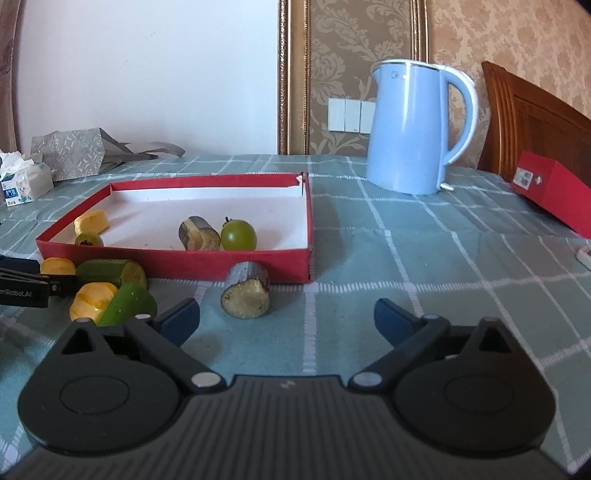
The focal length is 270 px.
Camera distance of point (x=510, y=153)?
=> 59.7 centimetres
Depth reading at point (x=405, y=358)?
=> 6.3 centimetres
how far away is point (x=290, y=309) from the camera in this shot
=> 20.6 centimetres
